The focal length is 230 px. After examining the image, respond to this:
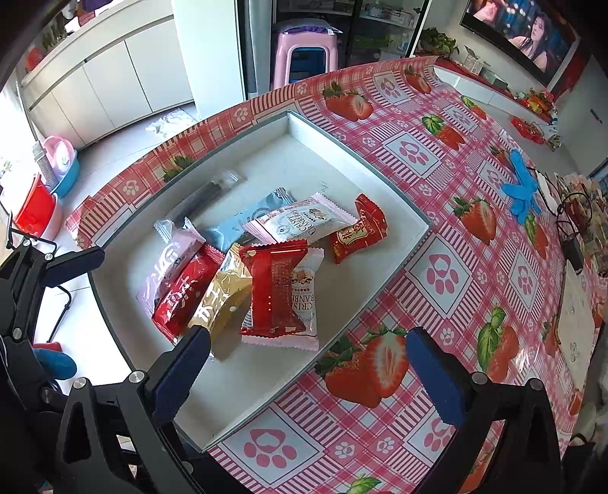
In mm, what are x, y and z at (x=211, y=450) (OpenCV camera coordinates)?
(-87, 175, 149)

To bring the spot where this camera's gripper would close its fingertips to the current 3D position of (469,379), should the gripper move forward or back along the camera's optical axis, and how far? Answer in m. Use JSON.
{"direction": "back", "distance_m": 0.069}

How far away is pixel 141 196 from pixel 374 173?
251 mm

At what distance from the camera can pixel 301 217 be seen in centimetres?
18.4

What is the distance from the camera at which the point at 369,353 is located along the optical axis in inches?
7.54

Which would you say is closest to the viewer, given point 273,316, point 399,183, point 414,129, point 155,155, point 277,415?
point 273,316

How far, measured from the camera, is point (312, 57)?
0.905 metres

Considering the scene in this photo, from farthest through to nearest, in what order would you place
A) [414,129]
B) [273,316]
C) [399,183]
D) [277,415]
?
1. [414,129]
2. [399,183]
3. [277,415]
4. [273,316]

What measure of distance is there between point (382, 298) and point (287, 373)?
10.9cm

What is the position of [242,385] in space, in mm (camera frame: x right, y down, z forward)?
(-54, 105, 173)

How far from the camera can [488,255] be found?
0.235 metres

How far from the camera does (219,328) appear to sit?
0.560 ft

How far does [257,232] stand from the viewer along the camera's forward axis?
7.47 inches

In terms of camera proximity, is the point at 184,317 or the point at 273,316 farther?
the point at 184,317

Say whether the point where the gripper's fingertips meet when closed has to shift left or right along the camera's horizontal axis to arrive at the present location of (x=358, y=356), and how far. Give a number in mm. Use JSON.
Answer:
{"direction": "right", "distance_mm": 45}

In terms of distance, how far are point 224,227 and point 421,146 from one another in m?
0.293

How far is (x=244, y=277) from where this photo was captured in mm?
168

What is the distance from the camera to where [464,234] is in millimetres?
240

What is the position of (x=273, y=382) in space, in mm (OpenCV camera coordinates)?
(-27, 102, 175)

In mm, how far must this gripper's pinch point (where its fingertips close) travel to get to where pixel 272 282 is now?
33

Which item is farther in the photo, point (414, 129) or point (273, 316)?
point (414, 129)

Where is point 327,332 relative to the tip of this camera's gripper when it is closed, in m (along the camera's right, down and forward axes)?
(0.017, 0.024, 0.061)

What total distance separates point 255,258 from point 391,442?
207mm

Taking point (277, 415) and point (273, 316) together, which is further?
point (277, 415)

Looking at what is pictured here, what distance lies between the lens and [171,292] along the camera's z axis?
176 millimetres

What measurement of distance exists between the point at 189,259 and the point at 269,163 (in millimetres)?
136

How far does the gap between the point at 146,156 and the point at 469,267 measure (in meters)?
0.375
